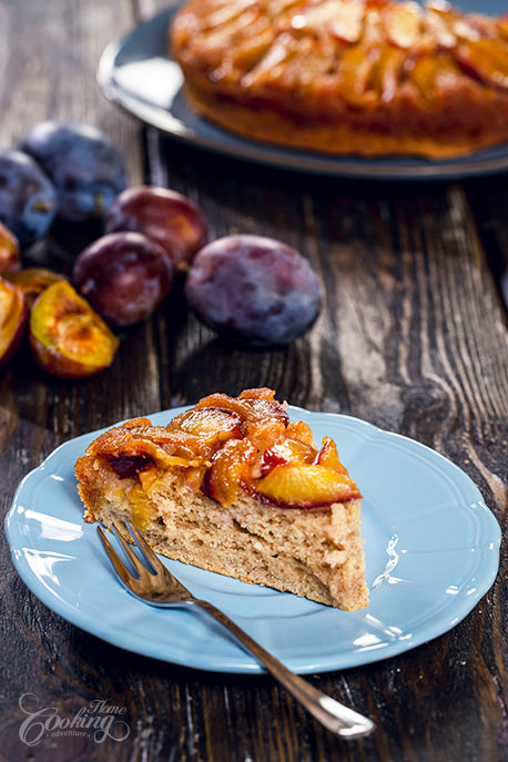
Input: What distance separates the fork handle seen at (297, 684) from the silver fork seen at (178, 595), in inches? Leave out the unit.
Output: 2.7
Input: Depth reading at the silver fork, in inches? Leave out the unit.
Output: 22.7
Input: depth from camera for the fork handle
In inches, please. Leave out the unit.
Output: 21.0
